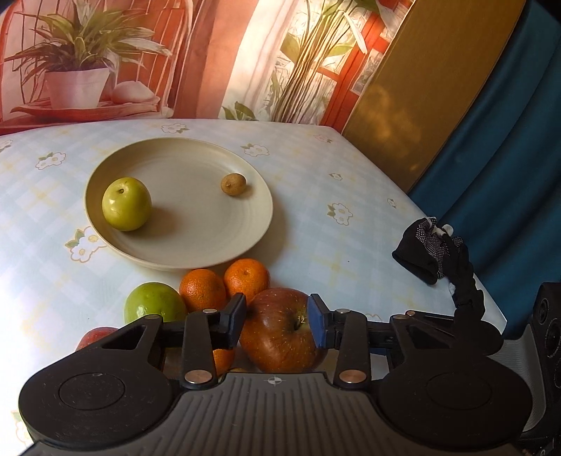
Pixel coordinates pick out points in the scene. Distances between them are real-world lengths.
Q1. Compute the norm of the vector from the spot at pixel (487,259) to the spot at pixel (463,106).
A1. 45.1 cm

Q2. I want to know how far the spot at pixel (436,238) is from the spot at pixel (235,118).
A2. 50.1 cm

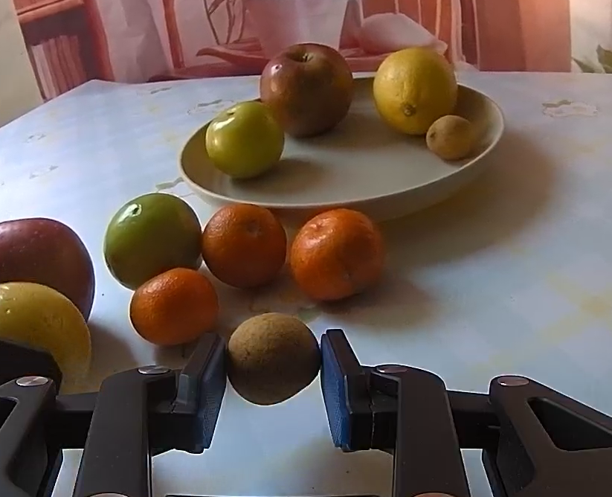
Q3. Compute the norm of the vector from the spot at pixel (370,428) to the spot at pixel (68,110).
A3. 58.9 cm

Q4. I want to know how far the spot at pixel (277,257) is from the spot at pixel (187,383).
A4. 13.4 cm

